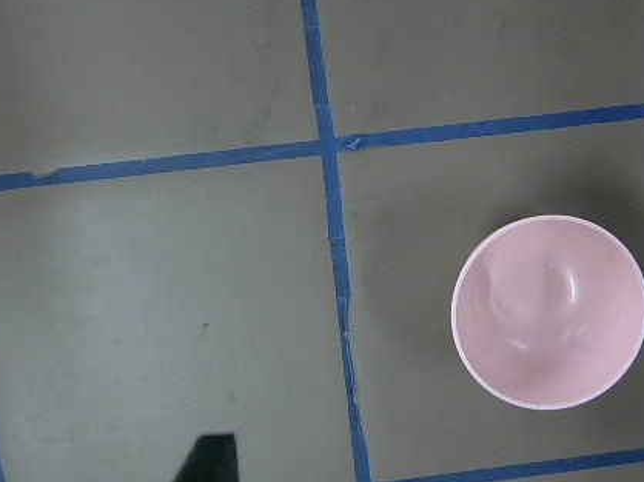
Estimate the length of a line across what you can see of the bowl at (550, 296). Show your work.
True span: about 11.7 cm
Opposite edges: (550, 216), (550, 408)
Span in pixels = 408 - 216 = 192 px
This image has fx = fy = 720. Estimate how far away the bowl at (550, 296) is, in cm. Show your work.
Distance from the camera = focal length * true span / span in pixels = 720 * 11.7 / 192 = 43.9 cm
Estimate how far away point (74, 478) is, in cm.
47.6
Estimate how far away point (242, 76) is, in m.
0.45
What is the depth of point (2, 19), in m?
0.44
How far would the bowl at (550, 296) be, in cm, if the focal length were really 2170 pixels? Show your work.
Distance from the camera = focal length * true span / span in pixels = 2170 * 11.7 / 192 = 132.2 cm
